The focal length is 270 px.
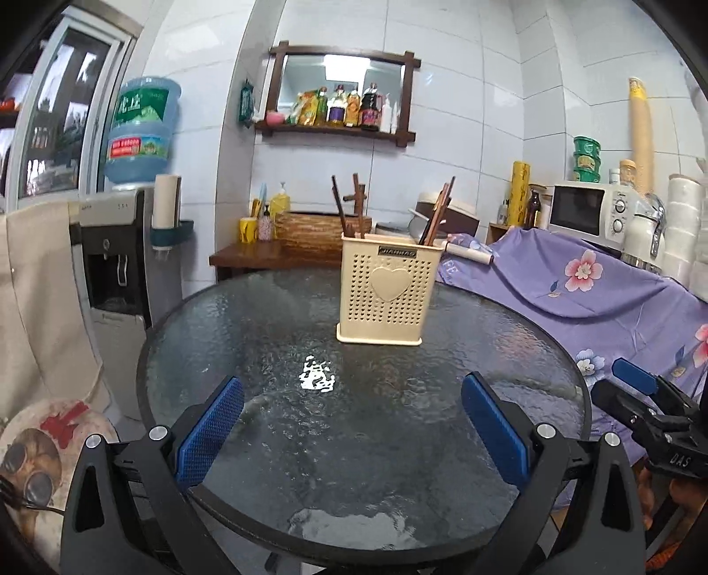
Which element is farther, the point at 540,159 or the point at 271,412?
the point at 540,159

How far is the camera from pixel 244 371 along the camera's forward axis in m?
0.31

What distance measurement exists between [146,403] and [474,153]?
5.240 feet

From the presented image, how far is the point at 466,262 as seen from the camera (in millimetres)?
917

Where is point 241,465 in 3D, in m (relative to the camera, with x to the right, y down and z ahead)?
(-0.095, 0.143, 0.184)

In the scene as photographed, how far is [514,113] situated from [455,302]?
138.8 centimetres

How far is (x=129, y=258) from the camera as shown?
2.050 feet

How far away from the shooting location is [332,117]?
1046 millimetres

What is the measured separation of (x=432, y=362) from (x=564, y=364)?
27.0 centimetres

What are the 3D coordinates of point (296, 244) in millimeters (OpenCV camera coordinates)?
(-202, -188, 934)

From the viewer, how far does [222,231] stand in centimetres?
96.2

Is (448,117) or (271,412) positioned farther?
(448,117)

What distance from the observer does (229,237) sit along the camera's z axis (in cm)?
103.6

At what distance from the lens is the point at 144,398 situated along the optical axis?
22.2 centimetres

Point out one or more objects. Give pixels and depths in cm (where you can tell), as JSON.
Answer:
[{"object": "cream plastic utensil holder", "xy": [387, 294], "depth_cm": 38.0}, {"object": "round dark glass table", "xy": [266, 336]}]

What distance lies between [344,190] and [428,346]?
103.9 cm

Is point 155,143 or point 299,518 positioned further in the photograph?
point 155,143

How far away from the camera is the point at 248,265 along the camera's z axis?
88.0 cm
